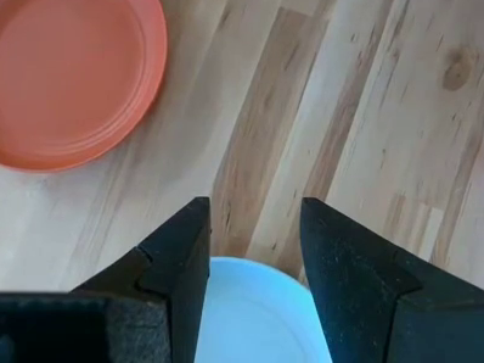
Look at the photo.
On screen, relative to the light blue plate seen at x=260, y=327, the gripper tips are higher.
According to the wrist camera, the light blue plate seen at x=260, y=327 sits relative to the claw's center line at 0.178 m down.
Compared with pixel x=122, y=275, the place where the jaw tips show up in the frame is higher.
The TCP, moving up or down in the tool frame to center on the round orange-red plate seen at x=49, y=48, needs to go 0.020 m up.
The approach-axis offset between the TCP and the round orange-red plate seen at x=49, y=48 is 0.252 m.
